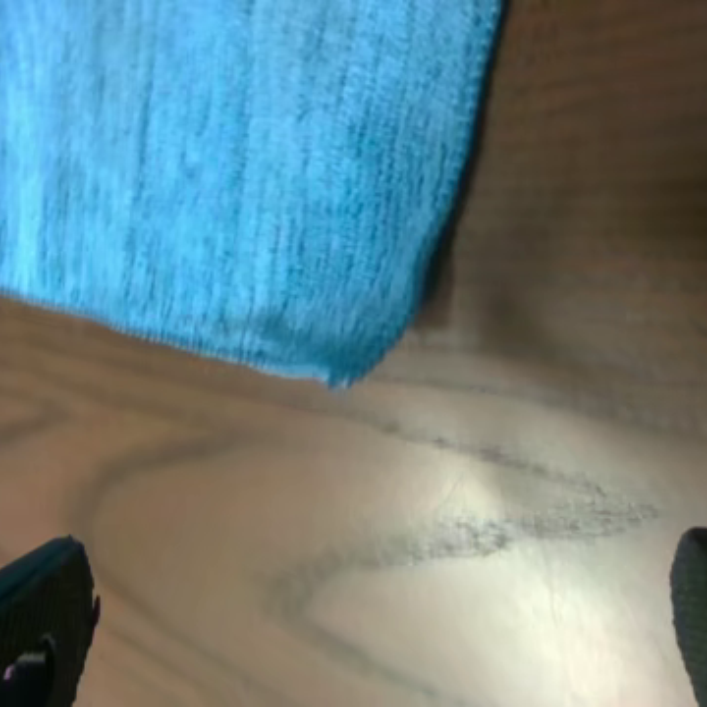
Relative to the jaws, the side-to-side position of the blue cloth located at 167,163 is 5.6cm to the left.
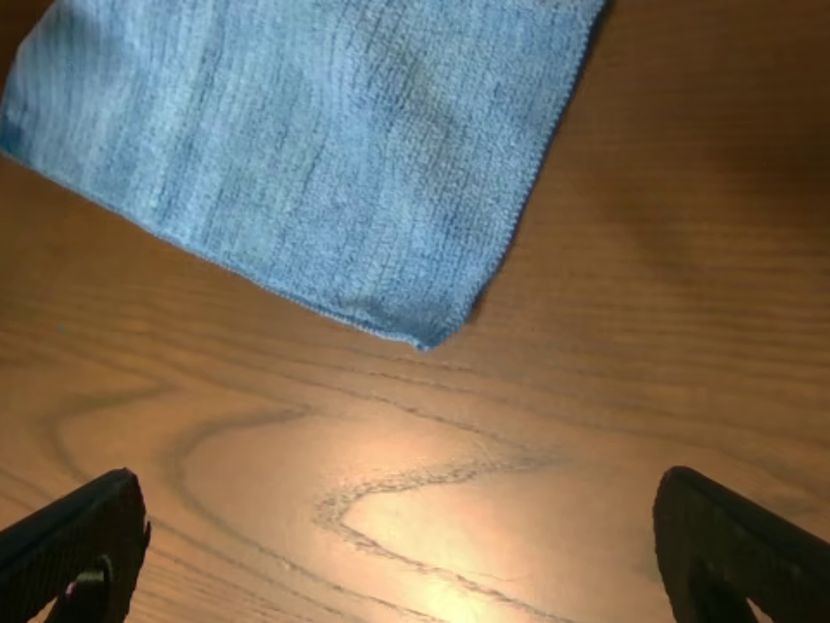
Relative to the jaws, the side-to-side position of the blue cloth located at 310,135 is 3.9cm to the left.
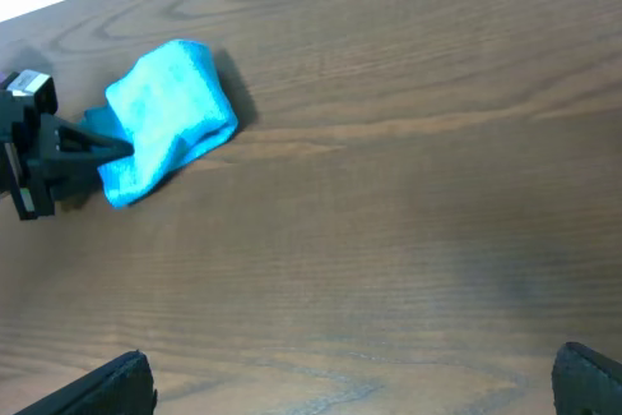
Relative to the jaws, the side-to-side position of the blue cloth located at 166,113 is 15.9cm to the left.
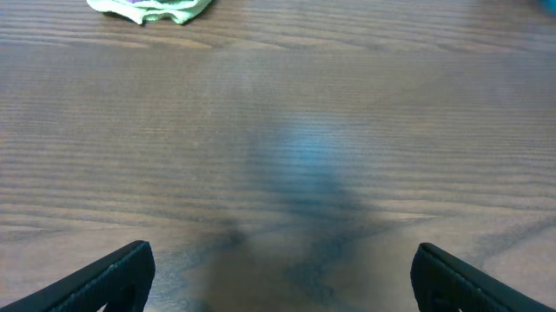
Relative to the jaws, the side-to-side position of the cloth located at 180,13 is 10.1cm to the left.
